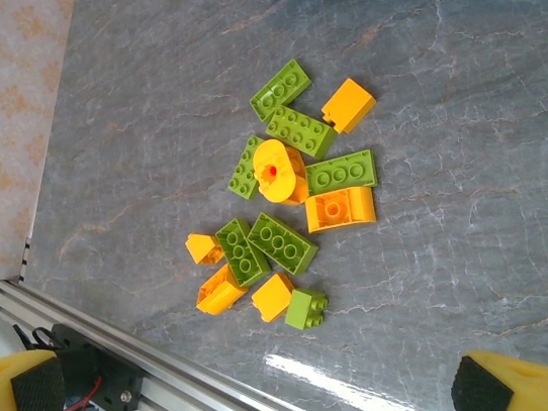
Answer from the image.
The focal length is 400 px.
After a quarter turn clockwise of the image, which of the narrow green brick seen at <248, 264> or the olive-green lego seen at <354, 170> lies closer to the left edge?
the narrow green brick
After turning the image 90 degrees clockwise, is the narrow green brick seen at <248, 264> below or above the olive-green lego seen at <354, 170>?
above
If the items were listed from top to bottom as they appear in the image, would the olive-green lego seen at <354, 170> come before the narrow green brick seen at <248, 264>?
yes
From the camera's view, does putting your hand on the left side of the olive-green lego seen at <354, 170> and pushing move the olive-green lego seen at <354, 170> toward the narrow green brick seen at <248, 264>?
no
